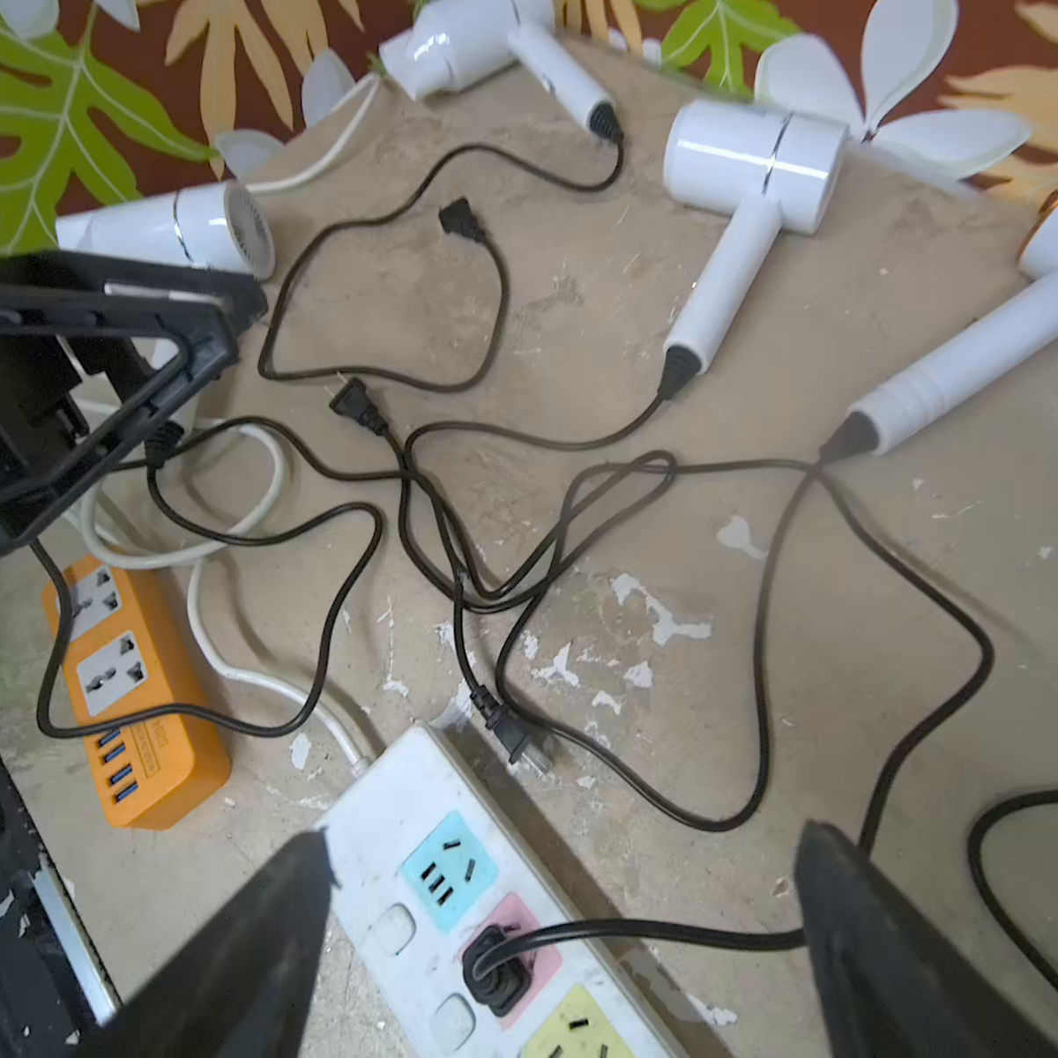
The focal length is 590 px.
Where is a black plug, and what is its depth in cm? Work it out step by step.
Pixel: (348, 402)
Endpoints: (341, 389), (386, 434)
Apparent span = √((386 − 341)² + (434 − 389)²) = 64 px
Physical span ≈ 4.5 cm
Distance from the camera = focal length × physical span ÷ apparent span = 590 × 4.5 ÷ 64 = 41.5 cm
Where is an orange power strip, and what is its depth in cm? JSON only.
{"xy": [160, 765], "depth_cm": 30.3}
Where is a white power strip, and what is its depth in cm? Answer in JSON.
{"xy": [436, 872], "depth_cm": 26.8}
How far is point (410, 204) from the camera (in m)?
0.508
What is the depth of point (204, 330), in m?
0.172
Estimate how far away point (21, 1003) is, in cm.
29.1
